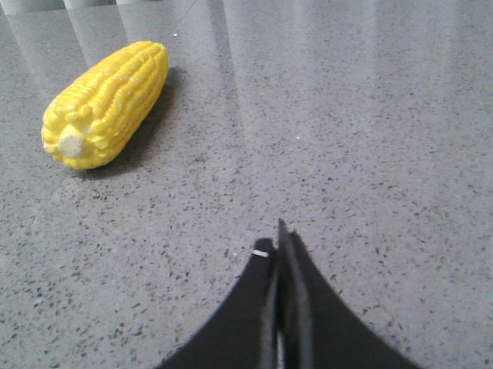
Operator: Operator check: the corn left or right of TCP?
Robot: Left.
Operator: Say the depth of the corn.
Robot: 9.8 in.
